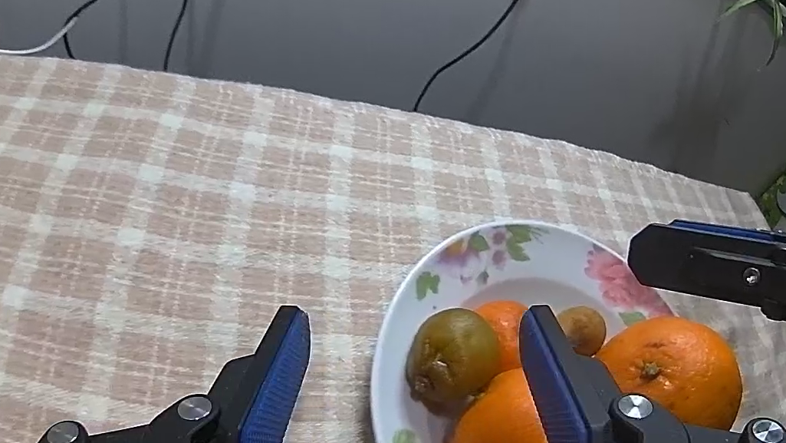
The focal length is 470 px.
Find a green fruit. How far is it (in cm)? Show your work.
Position in the image: (455, 350)
Edges: (408, 356), (499, 356)
Apparent size = 499 - 408 = 91 px
Physical size ~ 3.2 cm
Distance = focal length * physical size / apparent size = 470 * 3.2 / 91 = 16.5 cm
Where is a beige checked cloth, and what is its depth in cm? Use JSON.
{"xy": [38, 239], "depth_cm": 16.1}
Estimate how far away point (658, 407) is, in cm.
7.3
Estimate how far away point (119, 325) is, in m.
0.157
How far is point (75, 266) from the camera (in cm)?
16.3
